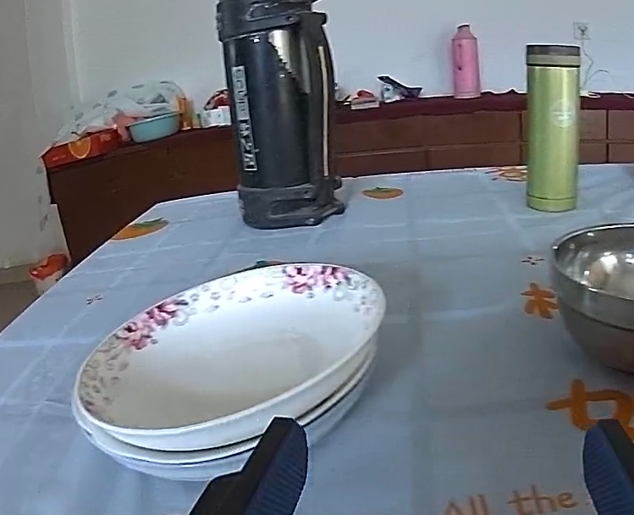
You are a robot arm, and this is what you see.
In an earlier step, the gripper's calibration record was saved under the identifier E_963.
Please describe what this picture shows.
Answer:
The picture shows a table with a patterned cloth holding stacked floral dishes, a metal bowl, a large black thermos and a green flask, with a cluttered wooden cabinet behind it.
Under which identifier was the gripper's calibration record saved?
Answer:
The calibration record was saved under the identifier E_963.
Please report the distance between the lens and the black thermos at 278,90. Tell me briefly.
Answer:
Around 547mm.
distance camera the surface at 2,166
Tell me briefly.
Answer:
About 3071mm.
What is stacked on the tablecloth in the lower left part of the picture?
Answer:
White dishes with a floral pattern
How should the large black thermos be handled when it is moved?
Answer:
It should be held firmly by its handle and kept upright.
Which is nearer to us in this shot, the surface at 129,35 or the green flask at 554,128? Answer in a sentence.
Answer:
The green flask at 554,128 is closer to the camera.
